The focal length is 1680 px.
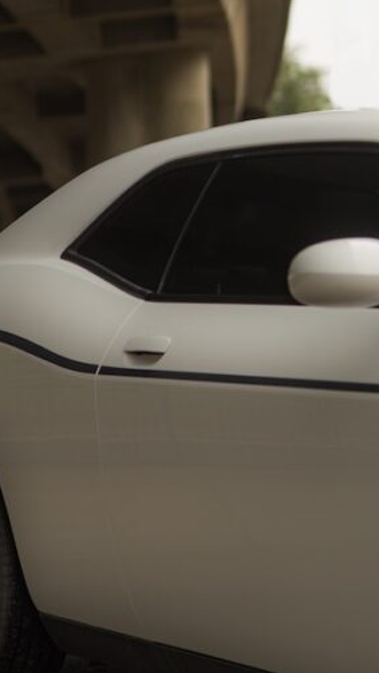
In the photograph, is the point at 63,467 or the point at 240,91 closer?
the point at 63,467

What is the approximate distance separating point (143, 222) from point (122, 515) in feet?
2.80

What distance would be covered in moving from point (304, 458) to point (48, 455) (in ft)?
3.23

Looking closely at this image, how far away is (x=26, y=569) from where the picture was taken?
4.69 meters

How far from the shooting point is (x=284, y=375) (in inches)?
152

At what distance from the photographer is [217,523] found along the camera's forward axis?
13.2ft

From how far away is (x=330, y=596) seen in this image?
3.77 metres

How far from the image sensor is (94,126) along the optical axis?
29.2 metres

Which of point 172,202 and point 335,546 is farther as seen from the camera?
point 172,202

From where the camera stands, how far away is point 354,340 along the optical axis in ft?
12.3

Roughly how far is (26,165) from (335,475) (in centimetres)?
4774

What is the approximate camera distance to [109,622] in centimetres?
447

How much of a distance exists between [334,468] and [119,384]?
787mm

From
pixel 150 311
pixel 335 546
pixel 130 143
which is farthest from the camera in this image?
pixel 130 143

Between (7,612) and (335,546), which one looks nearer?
(335,546)

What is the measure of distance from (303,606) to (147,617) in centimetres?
61

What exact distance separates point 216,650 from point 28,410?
890mm

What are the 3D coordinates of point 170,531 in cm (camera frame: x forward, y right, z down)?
(417, -5, 48)

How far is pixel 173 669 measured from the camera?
4310 mm

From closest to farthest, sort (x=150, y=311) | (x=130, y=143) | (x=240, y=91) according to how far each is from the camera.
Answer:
(x=150, y=311), (x=130, y=143), (x=240, y=91)

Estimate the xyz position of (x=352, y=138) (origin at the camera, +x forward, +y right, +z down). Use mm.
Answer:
(4160, 405, -490)

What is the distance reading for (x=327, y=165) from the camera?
168 inches

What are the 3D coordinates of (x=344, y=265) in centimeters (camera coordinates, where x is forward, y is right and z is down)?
(346, 32, -15)
